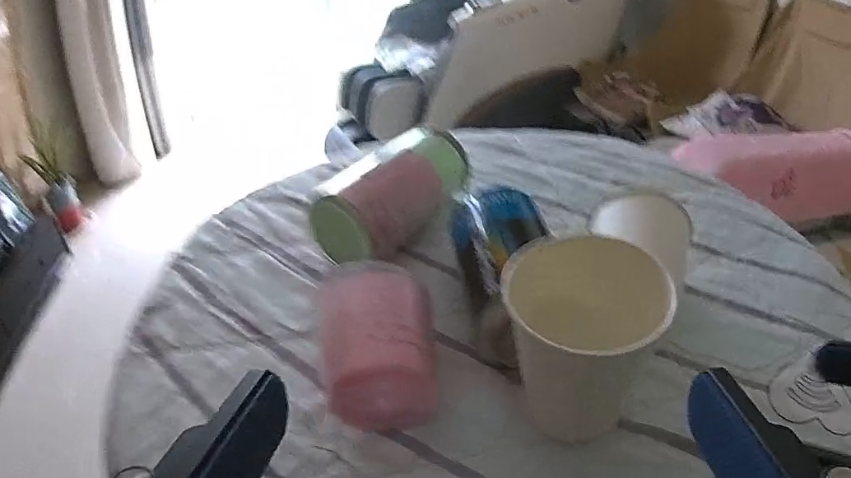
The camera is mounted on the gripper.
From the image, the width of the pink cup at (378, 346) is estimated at 5.4 centimetres.
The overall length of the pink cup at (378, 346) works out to 8.7 centimetres.
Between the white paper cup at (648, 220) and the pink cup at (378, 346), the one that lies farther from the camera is the white paper cup.
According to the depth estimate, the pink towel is 91.0 centimetres from the camera.
